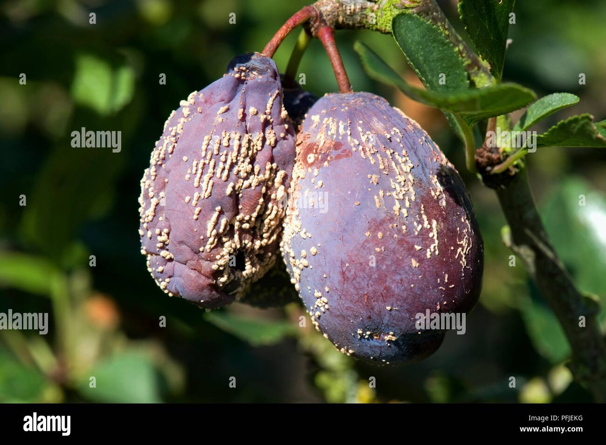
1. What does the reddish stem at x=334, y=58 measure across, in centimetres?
I'd say 0.2 centimetres.
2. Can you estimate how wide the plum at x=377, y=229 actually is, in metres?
Maybe 0.036 metres.
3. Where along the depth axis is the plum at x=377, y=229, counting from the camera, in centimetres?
Somewhere near 17.9 centimetres.
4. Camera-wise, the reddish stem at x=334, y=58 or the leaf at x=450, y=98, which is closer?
The closer one is the leaf.
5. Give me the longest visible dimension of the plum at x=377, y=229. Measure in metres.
I make the plum at x=377, y=229 about 0.050 metres.
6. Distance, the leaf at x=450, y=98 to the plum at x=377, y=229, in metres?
0.031 metres or so.
